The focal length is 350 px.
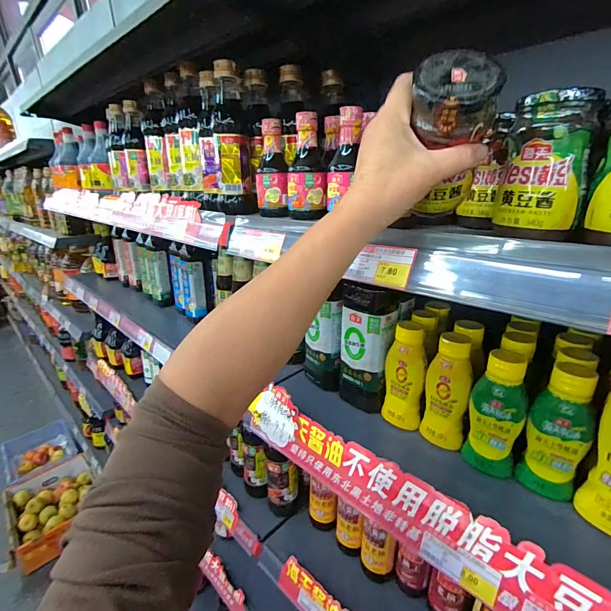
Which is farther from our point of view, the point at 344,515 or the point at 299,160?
the point at 344,515

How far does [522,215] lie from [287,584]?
75.3 centimetres

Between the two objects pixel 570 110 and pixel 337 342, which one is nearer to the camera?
pixel 570 110

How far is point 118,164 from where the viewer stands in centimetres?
92.6

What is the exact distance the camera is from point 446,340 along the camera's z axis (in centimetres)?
46.3

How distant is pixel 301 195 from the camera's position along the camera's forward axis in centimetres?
52.5

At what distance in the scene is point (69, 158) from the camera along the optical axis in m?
1.135

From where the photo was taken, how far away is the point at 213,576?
1.020m

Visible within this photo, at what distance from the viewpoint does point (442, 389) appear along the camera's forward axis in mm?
476

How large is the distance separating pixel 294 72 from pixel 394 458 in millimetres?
654

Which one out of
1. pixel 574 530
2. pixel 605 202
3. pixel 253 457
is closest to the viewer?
pixel 605 202

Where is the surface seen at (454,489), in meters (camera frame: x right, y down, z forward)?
(0.200, 0.247, 0.472)

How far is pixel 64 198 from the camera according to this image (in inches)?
46.08

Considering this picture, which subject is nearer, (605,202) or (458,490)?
(605,202)

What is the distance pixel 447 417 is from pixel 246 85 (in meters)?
0.642

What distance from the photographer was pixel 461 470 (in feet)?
1.559

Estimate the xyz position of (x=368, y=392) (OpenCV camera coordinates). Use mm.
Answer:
(100, 139, 563)

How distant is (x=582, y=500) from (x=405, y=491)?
7.69 inches

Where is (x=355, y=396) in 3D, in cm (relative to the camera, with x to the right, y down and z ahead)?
(8.2, 15.0, 58.0)

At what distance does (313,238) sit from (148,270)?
0.948 meters

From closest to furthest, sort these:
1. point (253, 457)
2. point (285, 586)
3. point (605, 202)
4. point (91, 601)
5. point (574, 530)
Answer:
point (91, 601) → point (605, 202) → point (574, 530) → point (285, 586) → point (253, 457)

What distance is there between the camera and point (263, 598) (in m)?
0.940

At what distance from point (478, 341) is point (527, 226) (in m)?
0.219
